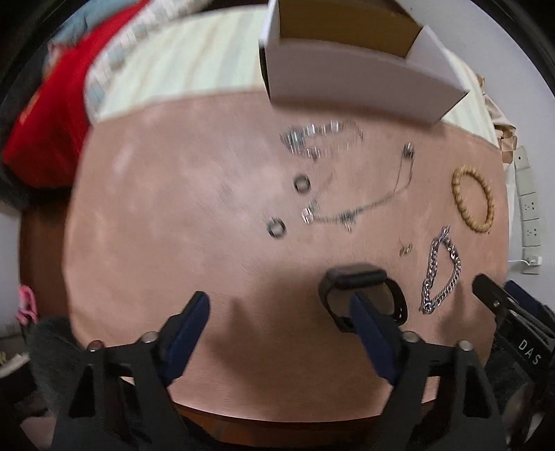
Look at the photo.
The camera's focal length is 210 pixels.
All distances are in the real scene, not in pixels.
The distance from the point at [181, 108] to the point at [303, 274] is 19 cm.
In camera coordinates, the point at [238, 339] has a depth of 15 cm.
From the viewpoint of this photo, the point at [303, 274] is 15 cm away.
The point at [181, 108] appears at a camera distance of 17 cm.
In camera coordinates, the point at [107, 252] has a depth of 16 cm.
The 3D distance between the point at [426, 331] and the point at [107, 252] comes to 30 cm.
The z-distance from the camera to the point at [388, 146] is 15 cm.
